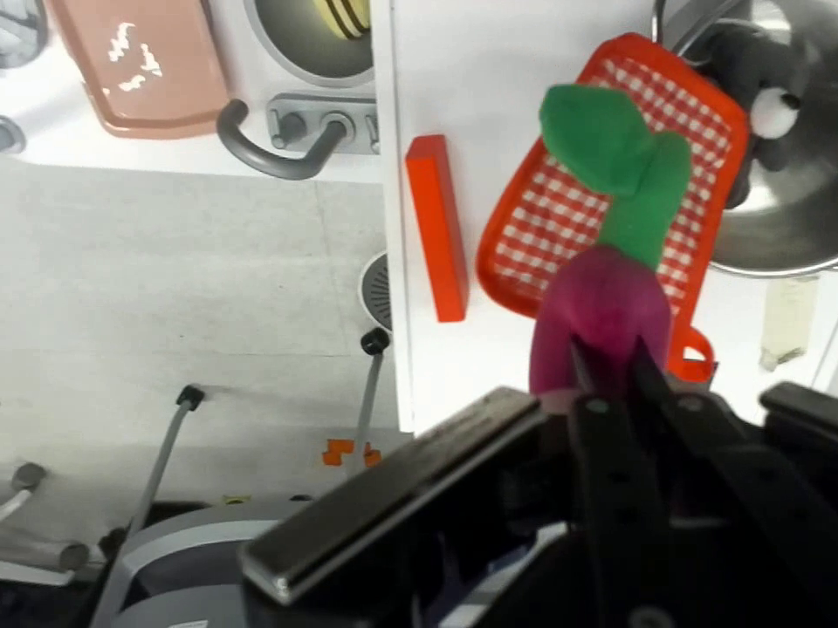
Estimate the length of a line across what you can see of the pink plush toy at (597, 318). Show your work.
Actual size ≈ 3.8 cm
Opposite edges: (532, 346), (663, 292)
Size in pixels = √((663 − 532)² + (346 − 292)²) = 142 px
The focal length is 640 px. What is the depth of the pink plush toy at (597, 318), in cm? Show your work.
Depth = focal length × actual size / size in pixels = 640 × 3.8 / 142 = 17.1 cm
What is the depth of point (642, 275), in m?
0.17
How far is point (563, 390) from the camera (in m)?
0.16
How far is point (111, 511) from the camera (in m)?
1.90
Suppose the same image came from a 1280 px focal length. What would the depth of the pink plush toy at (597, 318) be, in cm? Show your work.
Depth = focal length × actual size / size in pixels = 1280 × 3.8 / 142 = 34.3 cm
